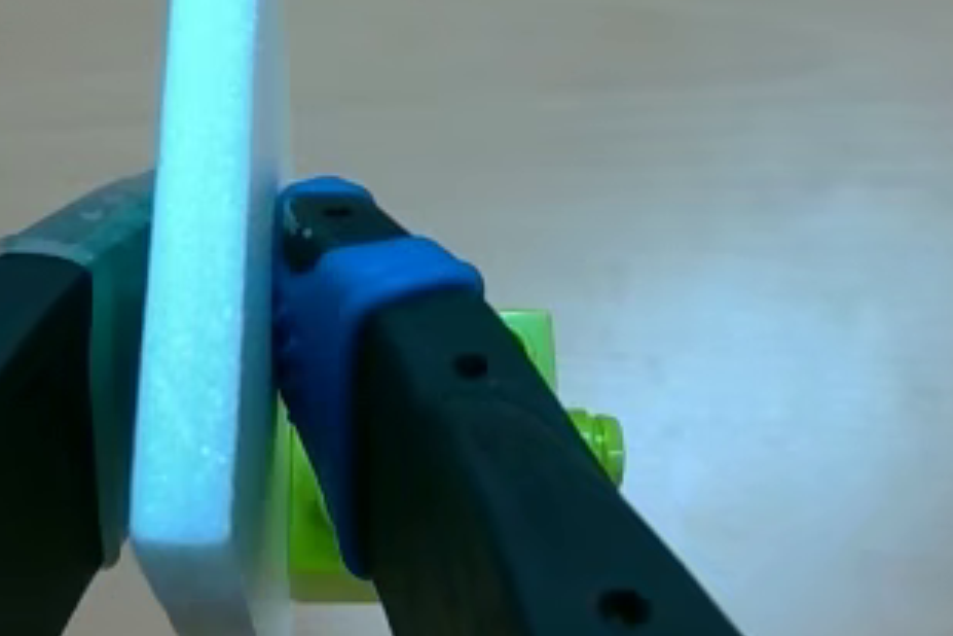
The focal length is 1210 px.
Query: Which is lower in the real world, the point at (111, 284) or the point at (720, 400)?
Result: point at (720, 400)
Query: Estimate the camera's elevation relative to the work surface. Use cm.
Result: 22.5
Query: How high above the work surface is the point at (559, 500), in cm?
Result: 15.6
